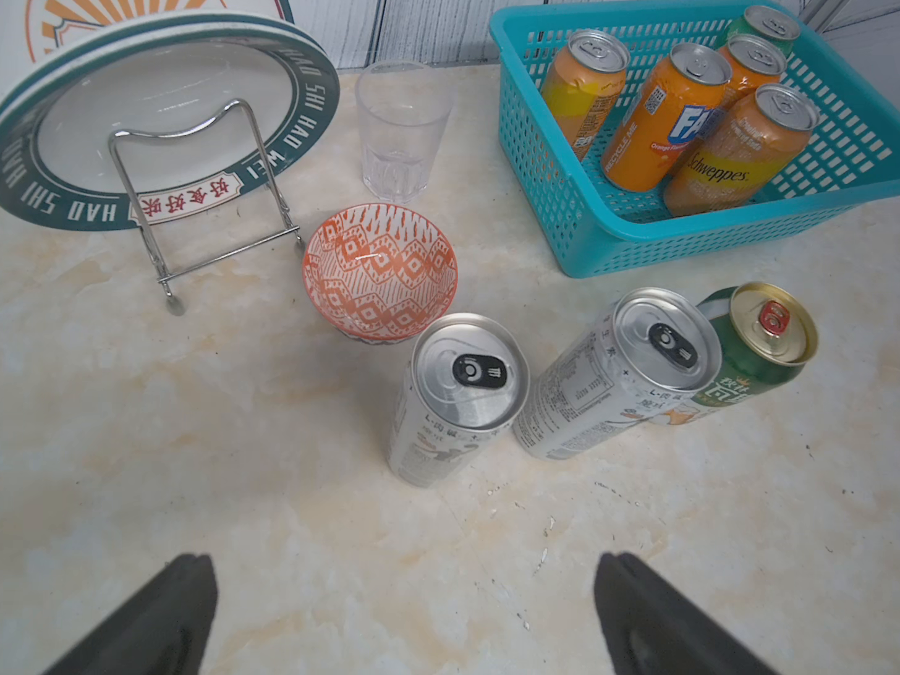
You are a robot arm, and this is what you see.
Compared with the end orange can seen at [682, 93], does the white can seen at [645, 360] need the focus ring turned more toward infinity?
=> No.
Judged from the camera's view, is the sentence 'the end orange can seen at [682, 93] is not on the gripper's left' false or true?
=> True.
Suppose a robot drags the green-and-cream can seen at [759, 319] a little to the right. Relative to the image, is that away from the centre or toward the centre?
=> Away from the centre.
